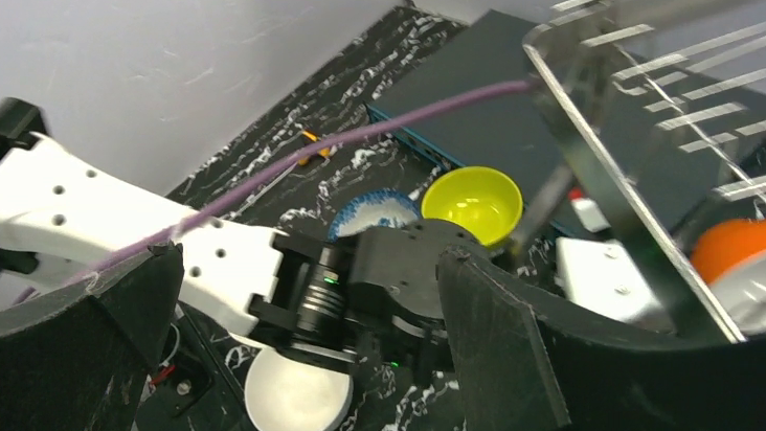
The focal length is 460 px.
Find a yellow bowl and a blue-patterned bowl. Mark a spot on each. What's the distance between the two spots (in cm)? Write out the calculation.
Yellow bowl: pixel (472, 198), depth: about 56.5 cm
Blue-patterned bowl: pixel (383, 208), depth: about 56.0 cm
Gap across the image: about 11.2 cm
Depth gap = 56.5 - 56.0 = 0.5 cm
Distance = sqrt(gap across the image^2 + depth gap^2) = sqrt(11.2^2 + 0.5^2) = 11.2 cm
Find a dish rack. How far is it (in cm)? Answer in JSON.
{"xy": [586, 68], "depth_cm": 23.5}
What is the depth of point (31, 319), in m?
0.081
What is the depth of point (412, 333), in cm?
23.8
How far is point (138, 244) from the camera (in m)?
0.271
